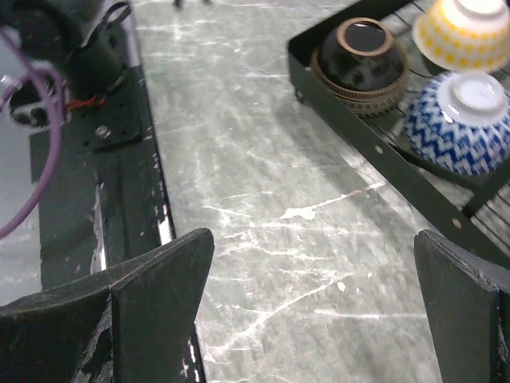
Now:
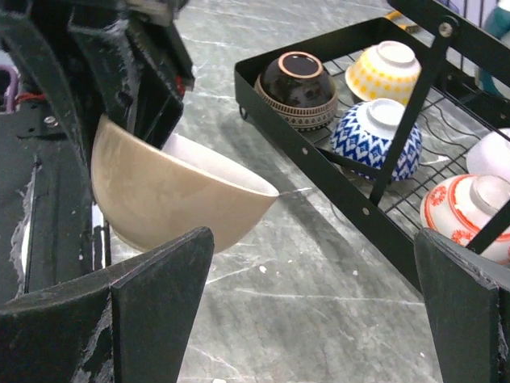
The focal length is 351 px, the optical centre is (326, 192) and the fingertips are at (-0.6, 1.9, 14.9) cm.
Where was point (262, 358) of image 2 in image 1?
out of view
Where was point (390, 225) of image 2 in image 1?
[488, 242]
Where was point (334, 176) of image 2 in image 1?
[415, 180]
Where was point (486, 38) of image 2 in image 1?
out of view
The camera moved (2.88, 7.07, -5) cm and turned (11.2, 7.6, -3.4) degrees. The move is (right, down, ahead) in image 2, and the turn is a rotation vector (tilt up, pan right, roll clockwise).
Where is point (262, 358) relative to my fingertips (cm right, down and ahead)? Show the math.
In image 1: out of view, so can't triangulate
Estimated depth ≈ 30.1 cm
Right of the camera = (x - centre x) · depth / focal length = (262 - 326) · 30.1 / 351 = -5.5 cm
Down from the camera = (y - centre y) · depth / focal length = (358 - 192) · 30.1 / 351 = 14.2 cm
Offset = (right, down, depth) - fingertips = (-5.5, 14.2, 30.1) - (-0.6, 1.9, 14.9) = (-4.9, 12.3, 15.2) cm
Between the fingers? no
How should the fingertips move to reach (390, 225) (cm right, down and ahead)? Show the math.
In image 1: (488, 242)
Lens distortion: small
Corrected for the turn = (488, 242) rotated by (-11.2, -7.6, 3.4) degrees = (436, 319)
Parallax in y = 319 - 225 = 94 px
Pixels from centre = 319 - 192 = 127 px
Depth = (focal length · move down - pixels from centre · move ahead) / parallax = (351 · 7.07 - 127 · (-5)) / 94 = (2481.57 - (-635)) / 94 = 3116.57 / 94 = 33.2 cm
Right of the camera = (x - centre x) · depth / focal length = (390 - 326) · 33.2 / 351 = 6.1 cm
Down from the camera = (y - centre y) · depth / focal length = (225 - 192) · 33.2 / 351 = 3.1 cm
Offset = (right, down, depth) - fingertips = (6.1, 3.1, 33.2) - (-0.6, 1.9, 14.9) = (6.7, 1.2, 18.3) cm
Between the fingers? no
